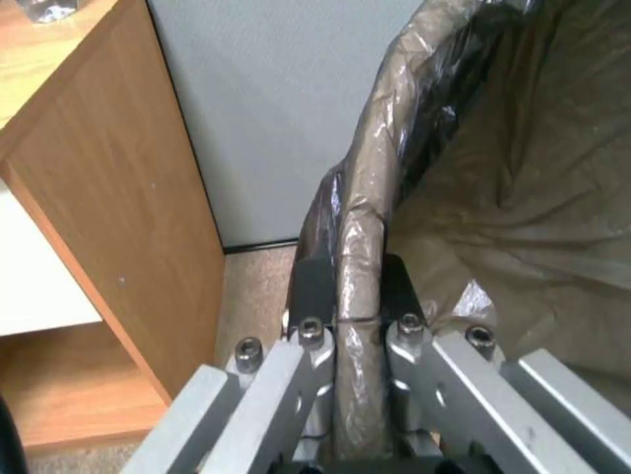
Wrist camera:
- Now determine: the spot at (278, 280) or the spot at (126, 399), which is farther from the camera?
1) the spot at (278, 280)
2) the spot at (126, 399)
- 1
- The spot at (152, 347) is how far from the camera?
1) 20.4 cm
2) 40.9 cm
- 2
- What depth does the camera see the spot at (369, 27) at?
1) 102.8 cm
2) 223.7 cm
3) 47.3 cm
- 3
- How much deeper does the spot at (156, 323) sit in the image than the spot at (56, 110)?
1) 34.5 cm
2) 14.7 cm
3) 22.5 cm
- 2
- Next, the distance between the spot at (87, 407) and the spot at (126, 399).
1) 3.6 cm
2) 1.1 cm
3) 2.0 cm
4) 6.4 cm
- 4
- please estimate depth for the spot at (87, 407)
1) 51.8 cm
2) 179.3 cm
3) 96.4 cm
- 1
- what is distance between the spot at (369, 27) and the spot at (278, 280)
1) 41.2 cm
2) 9.6 cm
3) 19.9 cm
4) 85.2 cm
- 1
